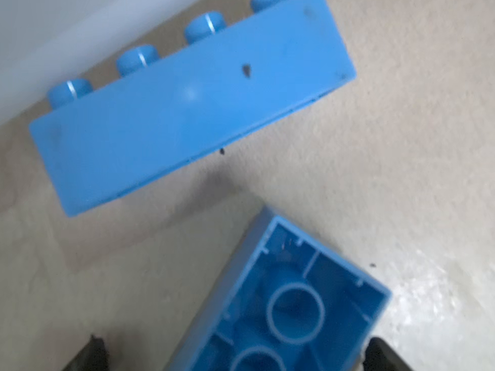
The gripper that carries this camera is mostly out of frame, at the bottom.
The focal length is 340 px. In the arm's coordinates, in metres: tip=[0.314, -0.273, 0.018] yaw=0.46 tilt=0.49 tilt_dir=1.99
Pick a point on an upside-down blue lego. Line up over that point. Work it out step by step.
Upside-down blue lego: pixel (258, 370)
Going straight down, the gripper lands at: (233, 354)
Offset right in the picture ≈ 0.005 m
Offset up in the picture ≈ 0.005 m, after correcting for the viewing angle (in raw pixels, the point is below the landing spot)
Picture right, in the arm's axes = (cos(yaw), sin(yaw)) = (cos(0.46), sin(0.46)) = (0.896, 0.444)
Picture up, in the arm's axes = (-sin(yaw), cos(yaw)) = (-0.444, 0.896)
Move = offset right · picture right + offset up · picture up = 0.005 · (0.896, 0.444) + 0.005 · (-0.444, 0.896) = (0.002, 0.007) m
Target = tip + move = (0.314, -0.273) + (0.002, 0.007) = (0.316, -0.266) m
Length of the move = √(0.002² + 0.007²) = 0.007 m
Lined up already (within 0.02 m)? 0.007 < 0.02, so yes
